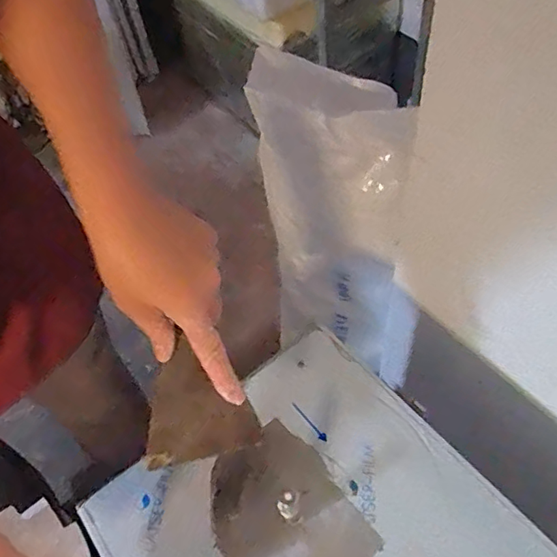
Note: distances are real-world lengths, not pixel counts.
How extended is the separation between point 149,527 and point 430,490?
243 millimetres

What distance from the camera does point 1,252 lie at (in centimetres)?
46.9

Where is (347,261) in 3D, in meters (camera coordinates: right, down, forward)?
(0.100, -0.025, 0.748)

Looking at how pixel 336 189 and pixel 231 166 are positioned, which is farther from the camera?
pixel 231 166

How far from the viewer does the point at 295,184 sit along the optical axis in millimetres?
713

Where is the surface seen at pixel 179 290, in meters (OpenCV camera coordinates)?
(-0.068, 0.008, 0.353)

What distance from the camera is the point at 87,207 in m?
0.344

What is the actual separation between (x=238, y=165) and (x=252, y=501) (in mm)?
1311

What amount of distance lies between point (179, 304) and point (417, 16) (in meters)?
1.315

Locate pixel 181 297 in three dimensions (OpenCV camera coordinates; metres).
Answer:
(-0.066, 0.013, 0.353)

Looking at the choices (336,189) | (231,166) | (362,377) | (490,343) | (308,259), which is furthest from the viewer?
(231,166)

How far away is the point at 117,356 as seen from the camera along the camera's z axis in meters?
0.728

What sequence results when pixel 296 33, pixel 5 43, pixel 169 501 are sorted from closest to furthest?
pixel 5 43, pixel 169 501, pixel 296 33

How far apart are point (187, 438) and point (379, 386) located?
195 mm

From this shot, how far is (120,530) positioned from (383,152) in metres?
0.508

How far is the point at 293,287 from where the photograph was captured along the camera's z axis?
862 millimetres

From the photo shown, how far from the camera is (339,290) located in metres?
0.813

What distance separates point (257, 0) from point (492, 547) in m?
1.182

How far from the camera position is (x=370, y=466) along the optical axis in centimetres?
45.9

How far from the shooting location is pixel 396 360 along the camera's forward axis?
0.831 metres

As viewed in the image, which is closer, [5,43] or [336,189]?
[5,43]

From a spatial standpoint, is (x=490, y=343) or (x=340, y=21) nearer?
(x=490, y=343)

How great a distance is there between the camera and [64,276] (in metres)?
0.524
